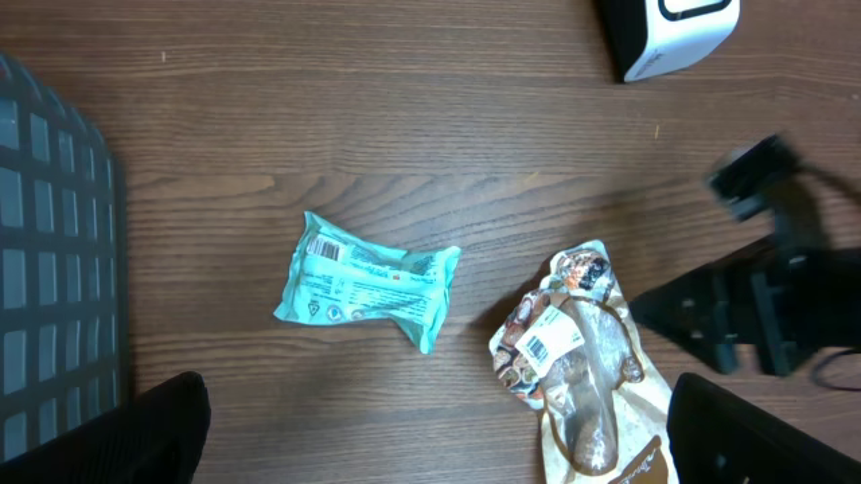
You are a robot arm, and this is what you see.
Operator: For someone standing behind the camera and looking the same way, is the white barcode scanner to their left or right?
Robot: Right.
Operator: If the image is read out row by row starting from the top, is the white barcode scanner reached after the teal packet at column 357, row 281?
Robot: No.
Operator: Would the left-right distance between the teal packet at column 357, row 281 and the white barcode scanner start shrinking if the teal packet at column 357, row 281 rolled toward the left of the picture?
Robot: No.
